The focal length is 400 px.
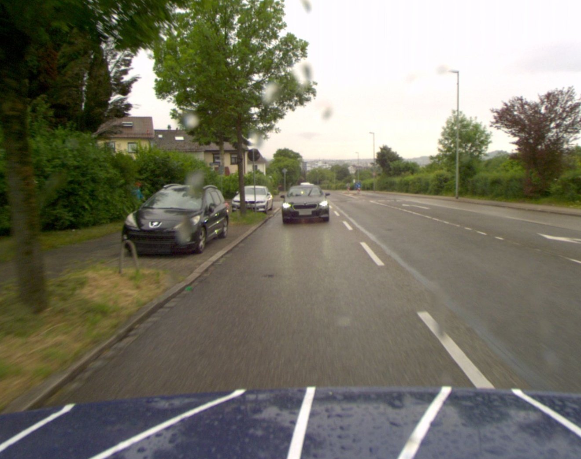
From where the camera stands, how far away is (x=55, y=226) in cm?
1243

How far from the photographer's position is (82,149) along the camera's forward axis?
473 inches

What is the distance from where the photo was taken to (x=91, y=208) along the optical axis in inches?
497

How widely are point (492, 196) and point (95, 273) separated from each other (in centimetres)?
2760

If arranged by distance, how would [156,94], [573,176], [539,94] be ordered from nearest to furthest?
[156,94] → [573,176] → [539,94]

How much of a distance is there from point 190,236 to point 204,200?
163 cm

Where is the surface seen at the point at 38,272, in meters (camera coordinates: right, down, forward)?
(-4.67, 0.75, 7.91)

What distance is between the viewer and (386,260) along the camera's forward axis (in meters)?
8.19

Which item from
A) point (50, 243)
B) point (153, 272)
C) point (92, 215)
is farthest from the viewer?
point (92, 215)

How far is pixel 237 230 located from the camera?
14.6 meters

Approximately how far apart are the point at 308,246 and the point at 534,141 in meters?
19.9

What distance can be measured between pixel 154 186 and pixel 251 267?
12.7m

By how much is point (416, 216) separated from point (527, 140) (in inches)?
496

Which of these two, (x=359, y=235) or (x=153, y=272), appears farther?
(x=359, y=235)

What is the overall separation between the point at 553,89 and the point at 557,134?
261 centimetres

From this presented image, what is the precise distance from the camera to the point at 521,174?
25.3 meters

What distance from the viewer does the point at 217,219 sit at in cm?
1066

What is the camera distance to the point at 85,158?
12.2 m

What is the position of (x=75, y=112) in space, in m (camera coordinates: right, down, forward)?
(-6.95, -3.84, 13.12)

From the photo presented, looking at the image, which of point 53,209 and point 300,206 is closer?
point 53,209

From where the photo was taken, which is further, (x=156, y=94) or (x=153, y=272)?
(x=156, y=94)

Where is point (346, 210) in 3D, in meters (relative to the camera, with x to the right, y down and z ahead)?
(3.07, -1.07, 21.47)

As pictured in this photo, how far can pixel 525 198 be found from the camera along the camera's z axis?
2440 centimetres
